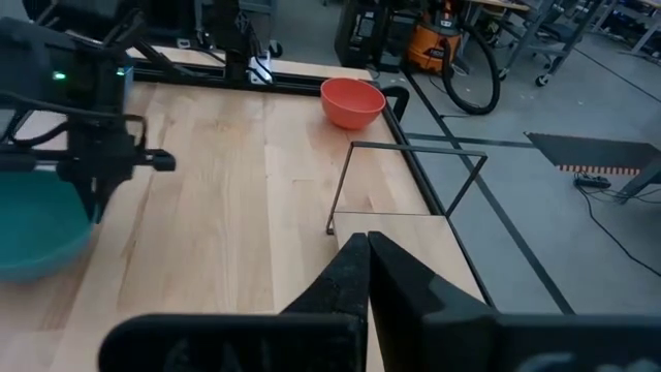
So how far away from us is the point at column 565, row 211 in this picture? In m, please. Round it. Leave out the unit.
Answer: 2.09
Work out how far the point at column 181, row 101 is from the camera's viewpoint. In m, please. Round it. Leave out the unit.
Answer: 0.71
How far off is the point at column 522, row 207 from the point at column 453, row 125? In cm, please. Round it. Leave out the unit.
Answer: 85
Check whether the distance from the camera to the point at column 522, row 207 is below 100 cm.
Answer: nope
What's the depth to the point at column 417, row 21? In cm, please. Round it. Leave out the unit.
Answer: 287
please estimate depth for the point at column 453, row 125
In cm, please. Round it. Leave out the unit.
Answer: 260
